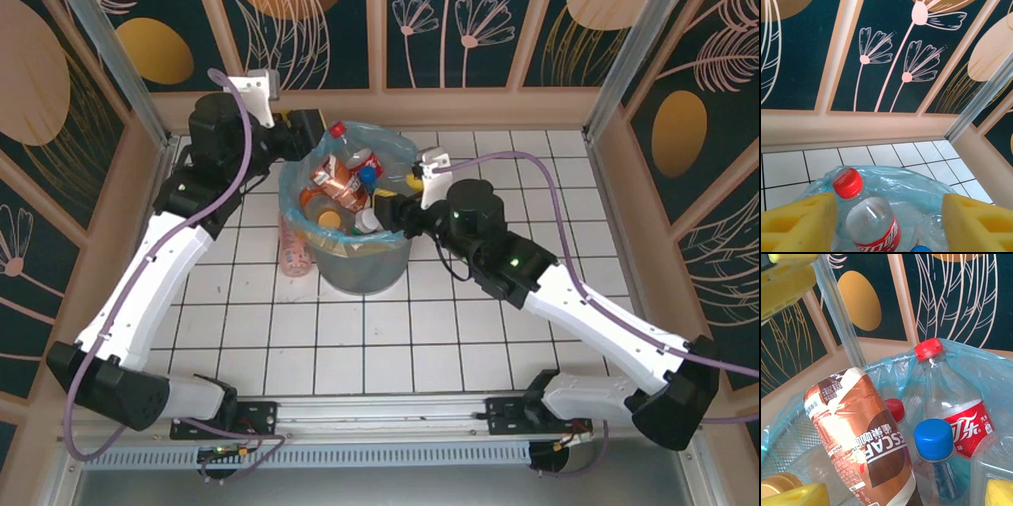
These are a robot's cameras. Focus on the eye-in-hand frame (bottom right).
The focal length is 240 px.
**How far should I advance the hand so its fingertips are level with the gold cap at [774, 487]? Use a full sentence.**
Counting only the direction the gripper points, the gold cap at [774, 487] is ahead of the jaw tips by 5.2 centimeters.

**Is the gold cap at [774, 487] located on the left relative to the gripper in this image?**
yes

